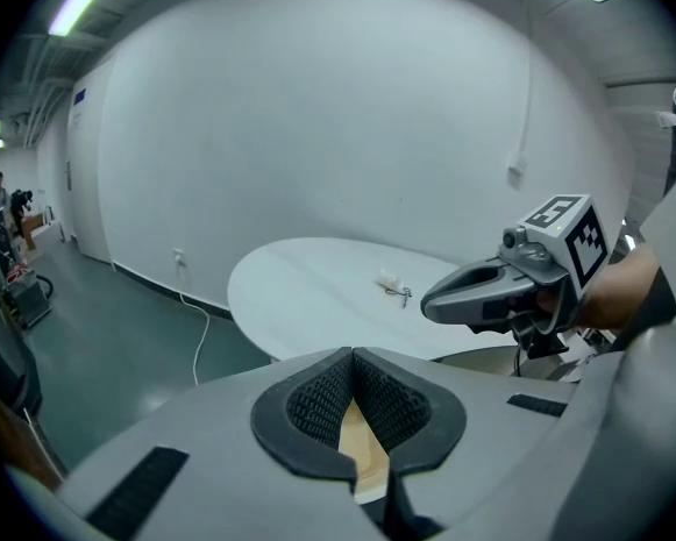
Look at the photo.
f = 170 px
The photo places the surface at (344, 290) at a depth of 16.7 inches.
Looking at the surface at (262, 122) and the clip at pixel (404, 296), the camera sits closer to the clip at pixel (404, 296).
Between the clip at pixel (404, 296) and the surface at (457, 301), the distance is 12.9 inches.
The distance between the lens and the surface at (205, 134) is 24.1 inches.
